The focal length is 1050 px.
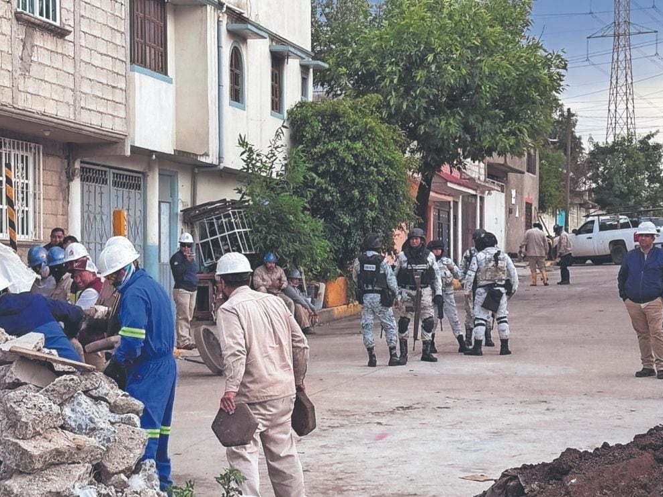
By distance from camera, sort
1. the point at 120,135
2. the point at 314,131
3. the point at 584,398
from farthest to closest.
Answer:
the point at 314,131 → the point at 120,135 → the point at 584,398

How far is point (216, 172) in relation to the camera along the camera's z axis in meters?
21.2

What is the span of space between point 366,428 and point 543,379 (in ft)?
12.6

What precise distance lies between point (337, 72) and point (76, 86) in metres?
11.2

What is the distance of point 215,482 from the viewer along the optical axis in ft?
25.3

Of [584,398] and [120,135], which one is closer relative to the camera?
[584,398]

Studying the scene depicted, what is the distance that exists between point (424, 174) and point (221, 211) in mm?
8594

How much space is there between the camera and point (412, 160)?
24019 millimetres

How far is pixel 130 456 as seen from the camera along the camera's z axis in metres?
6.22

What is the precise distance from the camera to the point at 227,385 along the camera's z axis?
6.26m

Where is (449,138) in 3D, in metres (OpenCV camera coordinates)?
(2.82, -2.65, 25.02)

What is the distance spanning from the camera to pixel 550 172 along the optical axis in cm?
5983

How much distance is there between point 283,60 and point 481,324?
1030cm

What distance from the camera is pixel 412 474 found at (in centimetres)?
786

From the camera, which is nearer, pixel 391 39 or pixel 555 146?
pixel 391 39

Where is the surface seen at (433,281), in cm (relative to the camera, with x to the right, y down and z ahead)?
(141, 46, 1442)

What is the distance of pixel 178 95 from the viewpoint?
18.8 meters

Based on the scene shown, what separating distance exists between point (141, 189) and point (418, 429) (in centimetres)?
1026

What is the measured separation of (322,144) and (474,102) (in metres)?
4.42

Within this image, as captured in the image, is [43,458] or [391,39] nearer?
[43,458]

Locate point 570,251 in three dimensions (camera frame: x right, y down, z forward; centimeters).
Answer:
(695, 9, 3028)

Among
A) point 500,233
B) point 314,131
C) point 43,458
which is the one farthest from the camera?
point 500,233

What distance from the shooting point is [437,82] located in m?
24.5
